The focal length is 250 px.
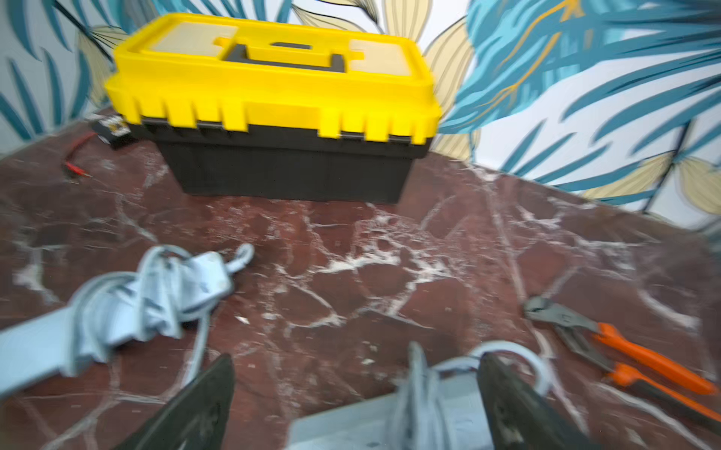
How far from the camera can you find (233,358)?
25.7cm

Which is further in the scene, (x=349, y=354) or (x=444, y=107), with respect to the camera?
(x=444, y=107)

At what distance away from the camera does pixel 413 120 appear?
28.2cm

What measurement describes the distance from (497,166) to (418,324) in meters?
0.392

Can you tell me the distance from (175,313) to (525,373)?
0.366 metres

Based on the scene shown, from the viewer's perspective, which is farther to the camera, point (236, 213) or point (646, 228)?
point (646, 228)

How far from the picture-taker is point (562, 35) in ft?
1.232

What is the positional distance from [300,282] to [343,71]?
23.6 cm

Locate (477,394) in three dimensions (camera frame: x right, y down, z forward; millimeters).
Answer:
(101, 133, 207)

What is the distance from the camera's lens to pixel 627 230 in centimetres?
43.6

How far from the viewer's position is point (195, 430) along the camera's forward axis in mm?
76

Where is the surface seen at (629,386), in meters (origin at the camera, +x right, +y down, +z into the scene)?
(0.294, 0.164, 0.269)

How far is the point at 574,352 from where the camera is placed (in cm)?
29.6

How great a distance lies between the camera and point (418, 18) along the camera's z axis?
42.1cm

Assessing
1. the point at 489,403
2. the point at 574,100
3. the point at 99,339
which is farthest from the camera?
the point at 574,100

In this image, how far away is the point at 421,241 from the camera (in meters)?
0.373

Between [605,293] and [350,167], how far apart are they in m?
0.391
